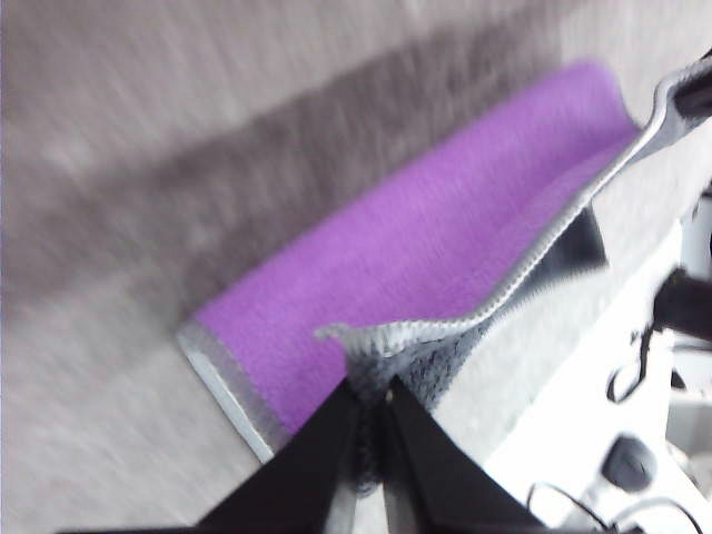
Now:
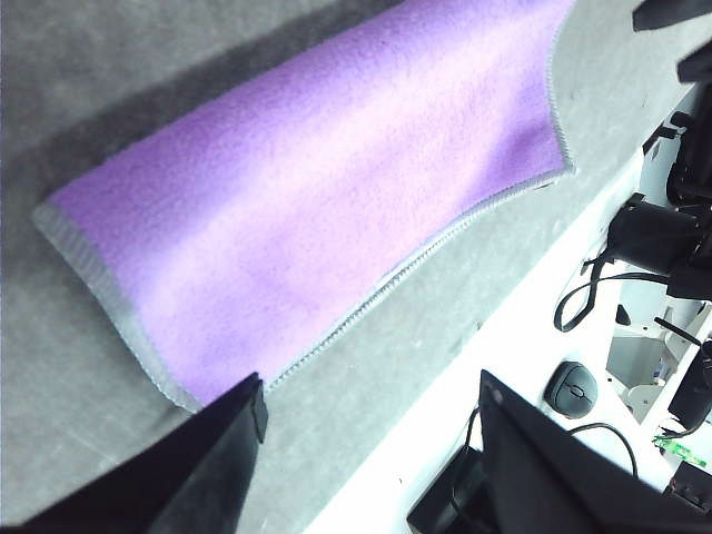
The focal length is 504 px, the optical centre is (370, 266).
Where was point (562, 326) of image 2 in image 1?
[615, 397]
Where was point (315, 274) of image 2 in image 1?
hidden
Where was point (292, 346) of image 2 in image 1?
hidden
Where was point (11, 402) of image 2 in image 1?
[140, 489]
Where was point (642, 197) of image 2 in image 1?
[684, 272]
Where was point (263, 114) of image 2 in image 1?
[350, 239]
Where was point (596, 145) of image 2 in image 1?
[634, 225]
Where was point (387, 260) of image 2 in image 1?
hidden
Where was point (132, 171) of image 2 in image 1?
[254, 296]
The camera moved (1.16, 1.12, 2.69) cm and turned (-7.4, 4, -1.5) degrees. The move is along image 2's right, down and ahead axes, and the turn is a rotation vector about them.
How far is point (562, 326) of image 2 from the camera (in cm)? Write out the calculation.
In image 1: (615, 397)
Lens distortion: small
With the camera's turn undone = (615, 397) rotated by (7.4, -4, 1.5) degrees = (565, 332)
Disparity in y = 332 - 326 = 6 px, too small to triangulate
Depth by eye ≈ 49.3 cm
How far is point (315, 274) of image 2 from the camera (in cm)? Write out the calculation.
In image 1: hidden, so can't triangulate
Depth by eye ≈ 19.5 cm
